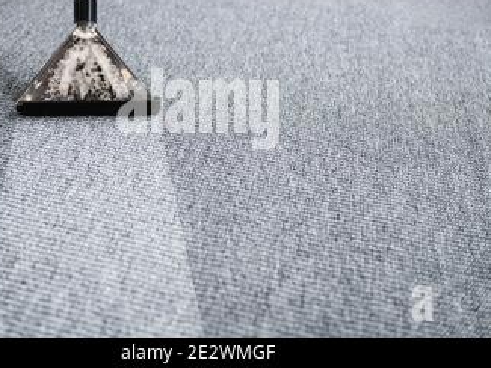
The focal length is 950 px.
Query: Does the camera see the dirty nozzle @ (83, 80) from a shorter distance than the spot at (342, 53)? True or false?
Result: true
Query: How far does the spot at (2, 115) lie from the point of view of this shot? Use cm. No need to be exact. Don't use digits.
Result: one hundred sixty-five centimetres
Query: what's the real distance the dirty nozzle @ (83, 80) to the spot at (342, 53)
Use cm. No need to be exact. Don't use digits.
Result: fifty-six centimetres
